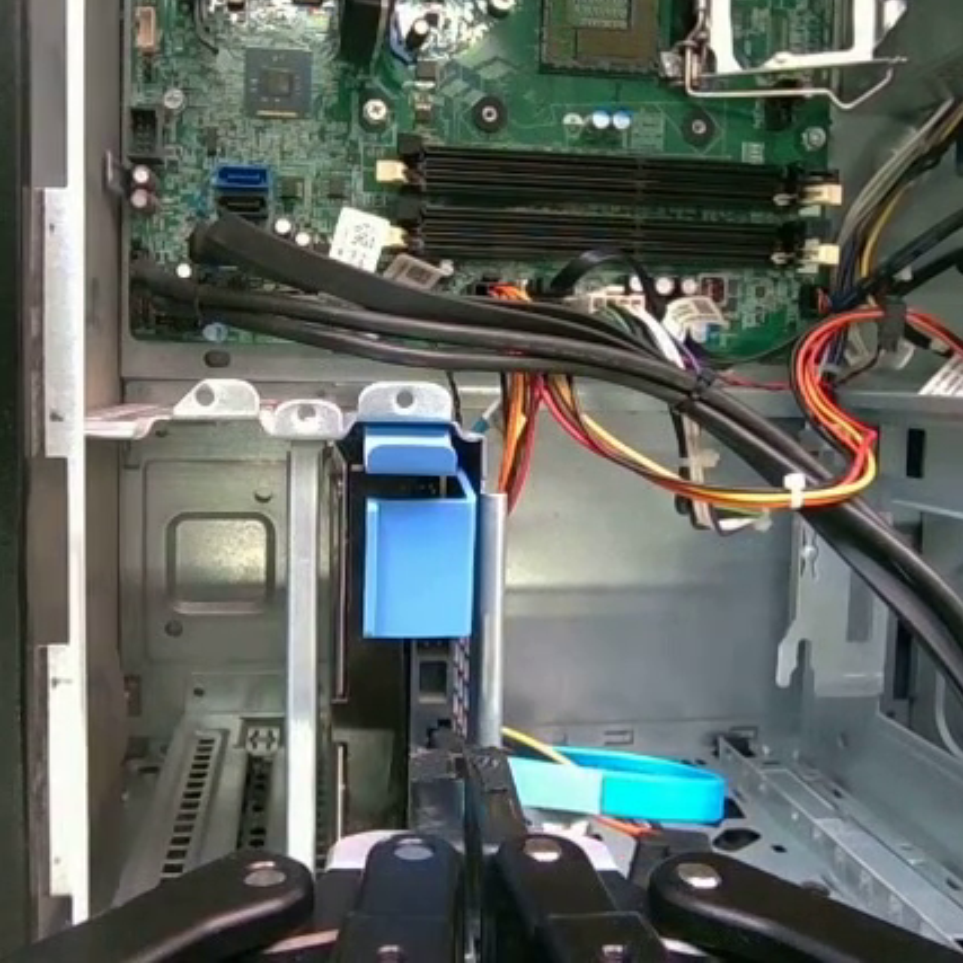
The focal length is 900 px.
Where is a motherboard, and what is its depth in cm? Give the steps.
Location: (416, 77)
Edge pixels: (127, 98), (828, 119)
Size in pixels = sqrt((828 - 127)^2 + (119 - 98)^2) = 701 px
Actual size: about 24.4 cm
Distance = focal length * actual size / size in pixels = 900 * 24.4 / 701 = 31.3 cm
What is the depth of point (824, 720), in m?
0.32
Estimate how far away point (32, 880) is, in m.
0.15
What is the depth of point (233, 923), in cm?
9.3
